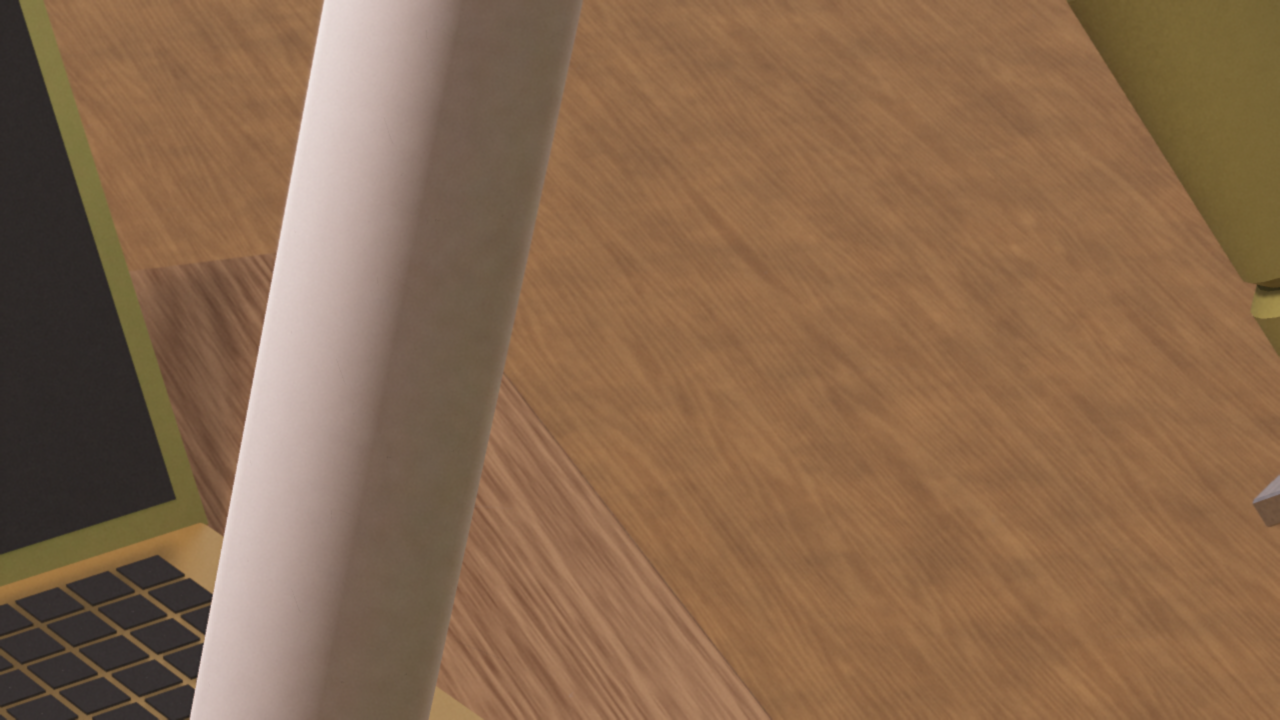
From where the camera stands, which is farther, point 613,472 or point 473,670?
point 613,472

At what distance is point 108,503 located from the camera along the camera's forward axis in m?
1.572

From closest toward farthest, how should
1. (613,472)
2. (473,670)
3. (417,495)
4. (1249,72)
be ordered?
(1249,72) → (417,495) → (473,670) → (613,472)

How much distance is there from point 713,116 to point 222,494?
83.52 inches

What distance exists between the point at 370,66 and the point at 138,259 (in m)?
2.607

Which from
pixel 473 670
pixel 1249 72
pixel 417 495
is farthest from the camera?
pixel 473 670

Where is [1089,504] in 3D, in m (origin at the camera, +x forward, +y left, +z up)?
(3.170, -0.296, -0.095)

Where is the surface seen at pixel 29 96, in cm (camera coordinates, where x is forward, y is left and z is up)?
(158.1, 20.1, 8.7)

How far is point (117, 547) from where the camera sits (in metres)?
1.571

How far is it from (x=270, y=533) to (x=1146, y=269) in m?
2.618

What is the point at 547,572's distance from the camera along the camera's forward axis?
159.1 centimetres

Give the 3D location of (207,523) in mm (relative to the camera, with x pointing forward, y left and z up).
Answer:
(1591, 143, -54)

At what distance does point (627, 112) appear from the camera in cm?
373.4

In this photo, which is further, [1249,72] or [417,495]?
[417,495]

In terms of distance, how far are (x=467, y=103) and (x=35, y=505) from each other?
2.318 feet

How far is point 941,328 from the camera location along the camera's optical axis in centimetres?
340.4

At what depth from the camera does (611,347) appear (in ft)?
11.022

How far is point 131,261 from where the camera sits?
346.2 cm

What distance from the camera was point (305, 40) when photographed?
151.37 inches

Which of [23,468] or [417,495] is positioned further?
[23,468]

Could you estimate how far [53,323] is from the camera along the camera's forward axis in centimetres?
157.2

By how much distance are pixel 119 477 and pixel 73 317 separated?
55 millimetres

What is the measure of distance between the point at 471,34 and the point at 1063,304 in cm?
259.8
